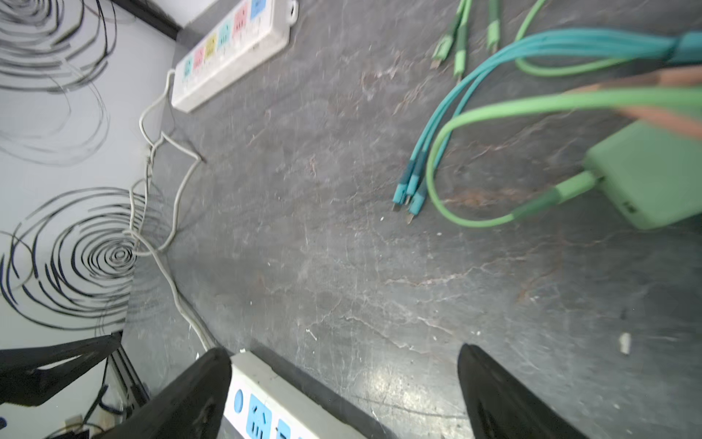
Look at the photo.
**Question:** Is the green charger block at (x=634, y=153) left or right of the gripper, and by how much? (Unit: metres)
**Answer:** Right 0.128 metres.

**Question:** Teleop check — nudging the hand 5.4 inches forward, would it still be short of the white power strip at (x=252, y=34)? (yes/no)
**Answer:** Yes.

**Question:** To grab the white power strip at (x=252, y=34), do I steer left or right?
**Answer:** Left.

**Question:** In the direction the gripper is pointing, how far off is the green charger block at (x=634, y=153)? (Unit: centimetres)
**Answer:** 4.3 centimetres.

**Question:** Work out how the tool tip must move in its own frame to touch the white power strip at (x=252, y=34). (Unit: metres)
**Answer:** Left 0.110 metres, up 0.142 metres and forward 0.312 metres.

